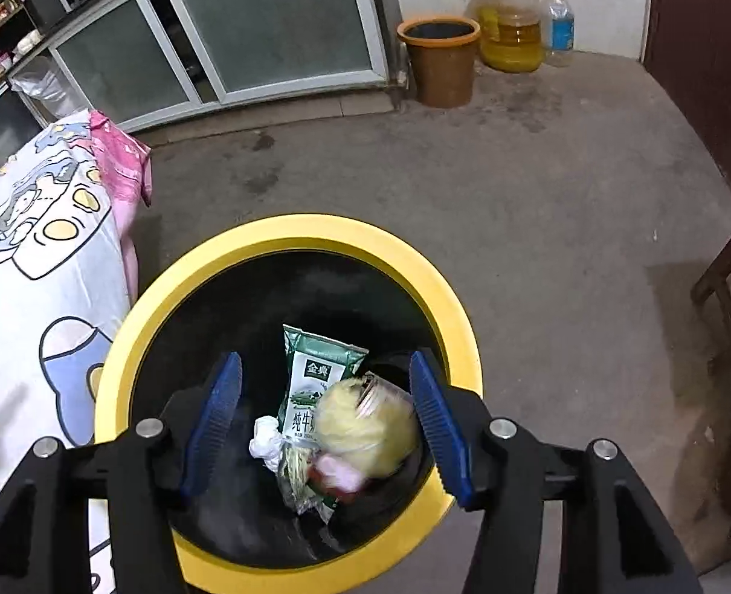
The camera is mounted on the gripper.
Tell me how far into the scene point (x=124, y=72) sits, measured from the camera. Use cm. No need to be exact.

It's 103 centimeters away.

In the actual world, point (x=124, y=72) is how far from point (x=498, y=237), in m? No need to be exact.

roughly 1.45 meters

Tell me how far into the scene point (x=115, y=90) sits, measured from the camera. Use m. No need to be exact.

Roughly 1.11 meters from the viewpoint.

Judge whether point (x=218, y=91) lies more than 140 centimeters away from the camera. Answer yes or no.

no

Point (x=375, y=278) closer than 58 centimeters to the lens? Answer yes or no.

yes

